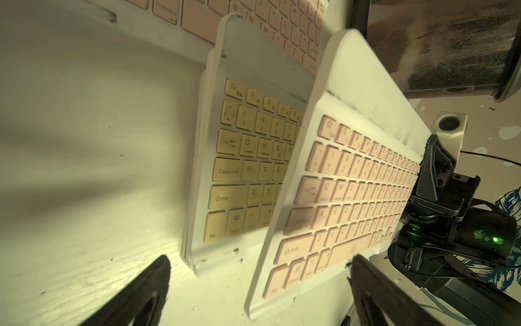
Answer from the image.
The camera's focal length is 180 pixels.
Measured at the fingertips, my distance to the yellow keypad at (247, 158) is 65 millimeters.
